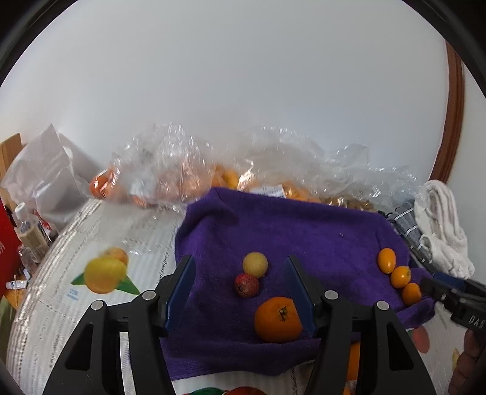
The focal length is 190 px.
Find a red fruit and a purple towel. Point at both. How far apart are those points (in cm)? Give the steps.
Red fruit: at (246, 284), depth ≈ 16.1 cm
Purple towel: at (303, 231), depth ≈ 26.9 cm
Gap across the image ≈ 9.7 cm
Depth gap = 26.9 - 16.1 = 10.8 cm
Total distance = √(gap across the image² + depth gap²) = √(9.7² + 10.8²) = 14.5 cm
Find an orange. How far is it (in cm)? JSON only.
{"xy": [278, 316], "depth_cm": 12.1}
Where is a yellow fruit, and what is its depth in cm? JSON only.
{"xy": [255, 264], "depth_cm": 17.9}
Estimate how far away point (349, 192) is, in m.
0.309
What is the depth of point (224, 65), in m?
0.266
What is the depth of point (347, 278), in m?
0.199
